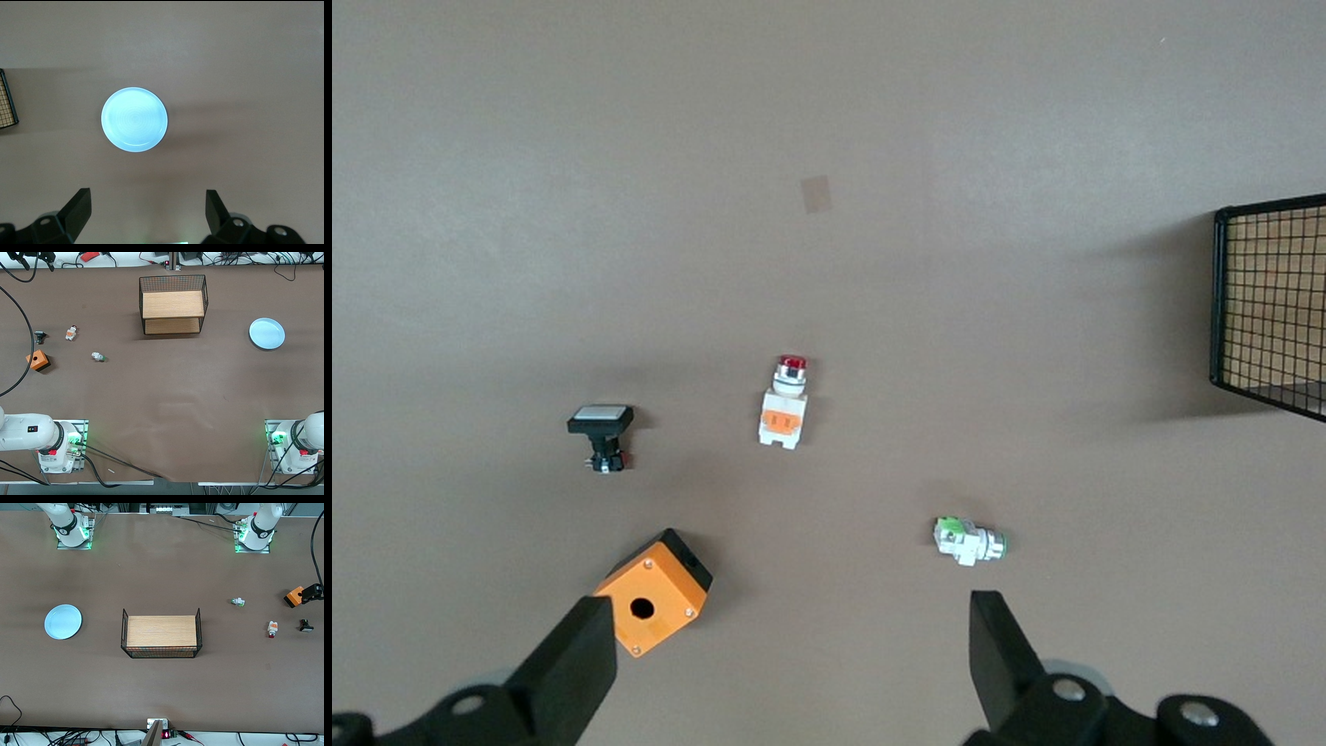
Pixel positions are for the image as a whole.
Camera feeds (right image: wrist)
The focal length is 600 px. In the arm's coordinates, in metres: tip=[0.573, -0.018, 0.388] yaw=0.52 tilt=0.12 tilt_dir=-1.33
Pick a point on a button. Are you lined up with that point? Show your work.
Button: pixel (783, 408)
Where the gripper would land: (837, 359)
Gap right in the image ≈ -0.047 m
Gap up in the image ≈ -0.039 m
Image right, in the arm's axes = (cos(yaw), sin(yaw)) = (cos(0.52), sin(0.52)) = (0.868, 0.497)
Image up, in the arm's axes = (-sin(yaw), cos(yaw)) = (-0.497, 0.868)
Move = gap right · image right + gap up · image up = -0.047 · (0.868, 0.497) + (-0.039) · (-0.497, 0.868) = (-0.021, -0.057) m
Goal = tip + move = (0.573, -0.018) + (-0.021, -0.057) = (0.552, -0.075) m
Length of the move = √((-0.021)² + (-0.057)²) = 0.061 m
Lined up (within 0.02 m)? 0.061 ≥ 0.02, so no
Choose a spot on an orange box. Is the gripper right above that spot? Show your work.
Orange box: pixel (650, 592)
Where the gripper would land: (837, 359)
Gap right in the image ≈ -0.167 m
Gap up in the image ≈ -0.199 m
Image right, in the arm's axes = (cos(yaw), sin(yaw)) = (cos(0.52), sin(0.52)) = (0.868, 0.497)
Image up, in the arm's axes = (-sin(yaw), cos(yaw)) = (-0.497, 0.868)
Move = gap right · image right + gap up · image up = -0.167 · (0.868, 0.497) + (-0.199) · (-0.497, 0.868) = (-0.046, -0.256) m
Goal = tip + move = (0.573, -0.018) + (-0.046, -0.256) = (0.527, -0.274) m
Length of the move = √((-0.046)² + (-0.256)²) = 0.260 m
Lined up (within 0.02 m)? 0.260 ≥ 0.02, so no
